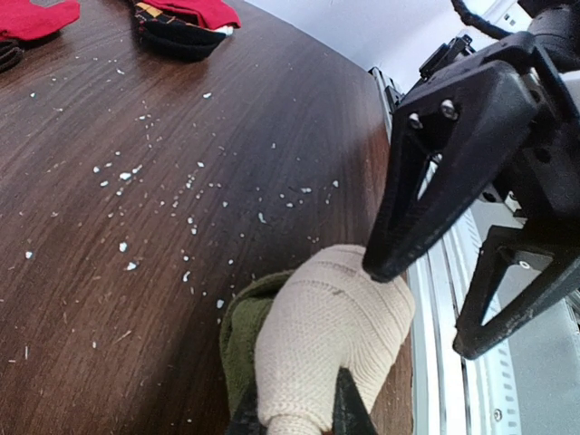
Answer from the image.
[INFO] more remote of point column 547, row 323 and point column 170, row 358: Point column 547, row 323
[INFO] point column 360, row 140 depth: 29cm
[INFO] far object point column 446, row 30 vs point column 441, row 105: Point column 446, row 30
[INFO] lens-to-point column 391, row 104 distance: 43cm
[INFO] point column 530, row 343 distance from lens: 25cm
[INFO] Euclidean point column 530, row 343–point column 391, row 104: 38cm
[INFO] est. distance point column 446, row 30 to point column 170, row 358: 69cm
